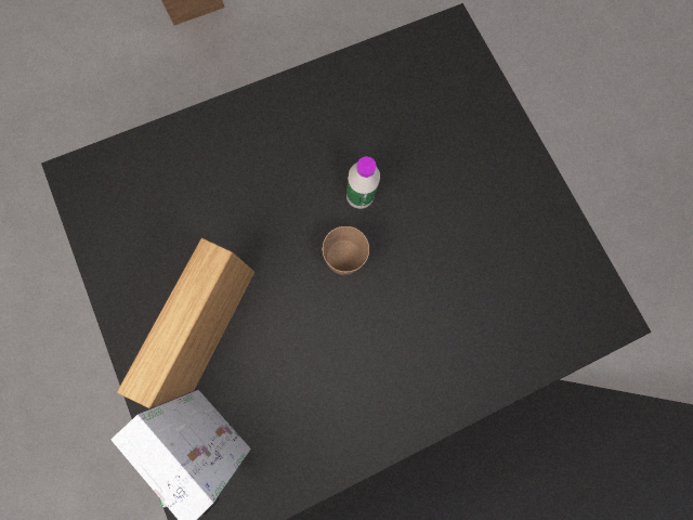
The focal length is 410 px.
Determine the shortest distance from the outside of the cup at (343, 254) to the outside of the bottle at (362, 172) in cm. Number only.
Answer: 6
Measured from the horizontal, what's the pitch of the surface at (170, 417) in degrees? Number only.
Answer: 90
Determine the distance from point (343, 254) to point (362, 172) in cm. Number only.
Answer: 17
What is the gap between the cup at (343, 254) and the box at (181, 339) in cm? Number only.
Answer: 13
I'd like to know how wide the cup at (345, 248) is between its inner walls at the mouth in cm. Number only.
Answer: 8
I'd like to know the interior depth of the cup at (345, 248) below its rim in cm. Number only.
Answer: 7
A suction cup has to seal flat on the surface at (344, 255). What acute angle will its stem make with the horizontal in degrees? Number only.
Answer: 90
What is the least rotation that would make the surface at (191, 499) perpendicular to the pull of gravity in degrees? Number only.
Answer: 0
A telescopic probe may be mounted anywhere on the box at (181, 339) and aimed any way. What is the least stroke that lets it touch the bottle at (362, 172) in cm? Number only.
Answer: 22
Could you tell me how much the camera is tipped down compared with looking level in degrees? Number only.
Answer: 79
